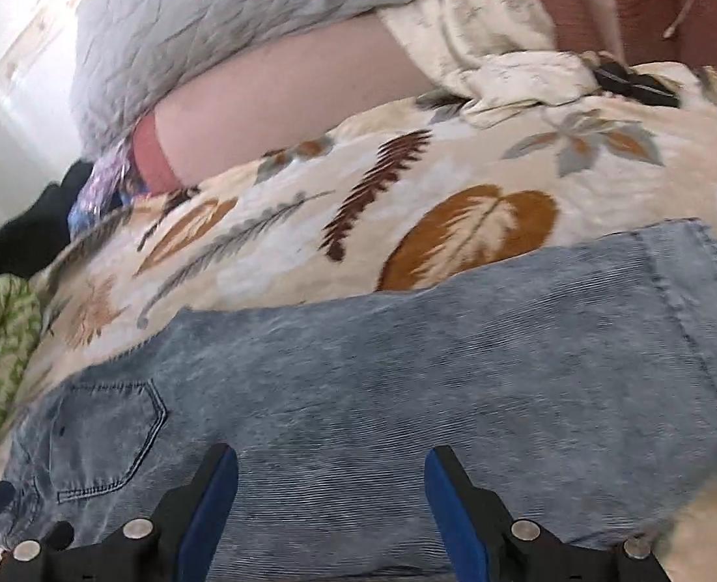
In this picture, how far from the camera is the spot at pixel column 501, row 554, in centimeters? Tell me briefly. Answer: It's roughly 6.5 centimetres from the lens.
At what distance from the camera does the spot at pixel column 219, row 307 appear, in centimeters? Tell me briefly. Answer: I'd say 36.3 centimetres.
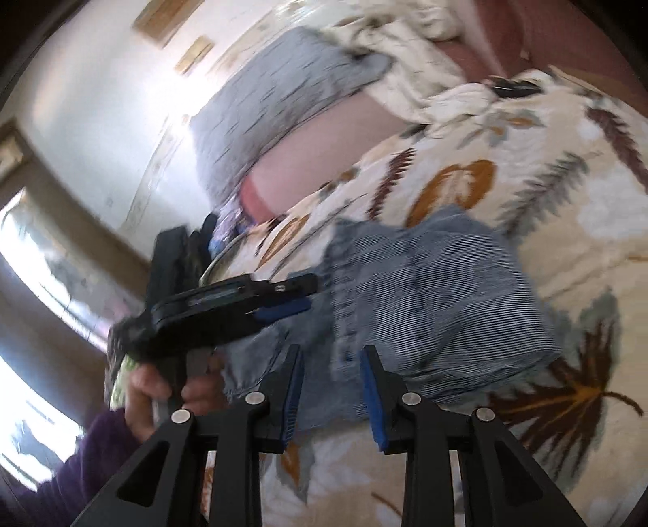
In this picture, how far from the camera is the spot at pixel column 470, row 267, in centimeters? Tell me briefly. Answer: It's roughly 14.1 centimetres from the lens.
At what distance from the camera does the spot at pixel column 199, row 125 appear, in centimeters? Tell me briefly. Answer: I'd say 63.1 centimetres.
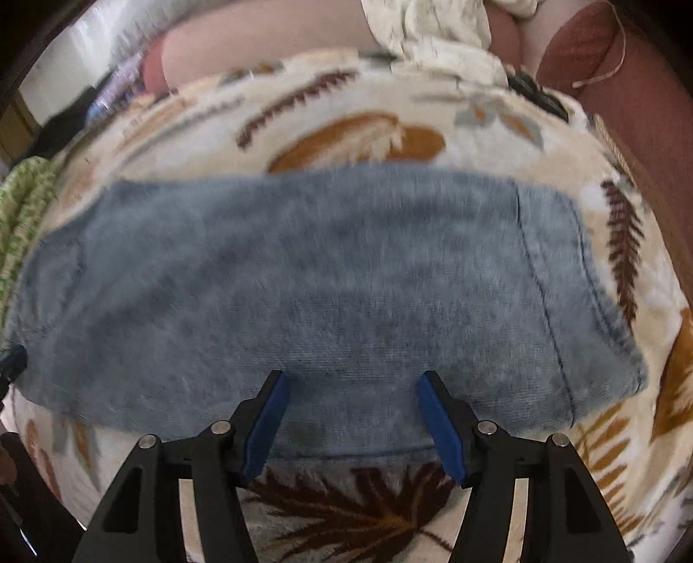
In this picture, how far from the camera is the spot at pixel column 535, row 245, in centimeters? Tell me briefly. Answer: It's roughly 13.6 centimetres from the lens.
At what distance from the camera does the spot at pixel column 335, row 499 appear, in centimeters? Tell me briefly. Answer: I'd say 10.7 centimetres.
